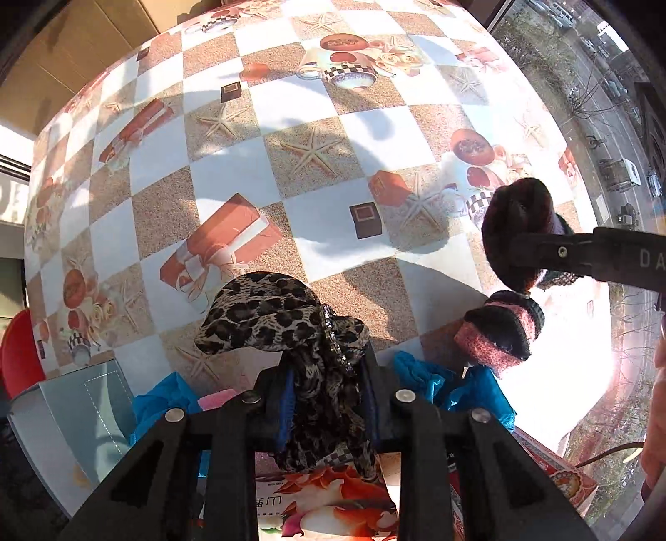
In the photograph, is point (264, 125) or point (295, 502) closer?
point (295, 502)

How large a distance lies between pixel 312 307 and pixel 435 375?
0.095 metres

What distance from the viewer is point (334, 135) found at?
178 mm

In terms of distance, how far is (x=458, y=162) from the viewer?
0.597 ft

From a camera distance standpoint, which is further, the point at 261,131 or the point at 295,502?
the point at 261,131

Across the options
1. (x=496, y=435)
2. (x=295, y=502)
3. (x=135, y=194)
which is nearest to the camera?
(x=496, y=435)

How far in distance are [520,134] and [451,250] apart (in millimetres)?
183

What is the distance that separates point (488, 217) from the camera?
0.415 feet

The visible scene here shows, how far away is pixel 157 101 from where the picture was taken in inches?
6.69

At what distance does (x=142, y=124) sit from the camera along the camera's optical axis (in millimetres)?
170

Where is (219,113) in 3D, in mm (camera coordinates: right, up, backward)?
(-94, 149, -174)

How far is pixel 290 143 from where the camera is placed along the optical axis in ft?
0.580

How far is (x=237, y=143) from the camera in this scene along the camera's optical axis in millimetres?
175

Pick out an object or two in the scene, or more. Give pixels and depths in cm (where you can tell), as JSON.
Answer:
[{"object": "grey-blue box", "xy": [83, 412]}, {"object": "red seat", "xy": [16, 353]}, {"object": "printed carton", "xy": [329, 507]}, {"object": "leopard-print cloth", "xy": [266, 316], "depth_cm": 9.2}]

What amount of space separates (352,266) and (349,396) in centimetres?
10.3

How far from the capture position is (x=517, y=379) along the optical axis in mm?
184

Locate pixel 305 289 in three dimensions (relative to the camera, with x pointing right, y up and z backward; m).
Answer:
(-0.010, -0.002, -0.118)
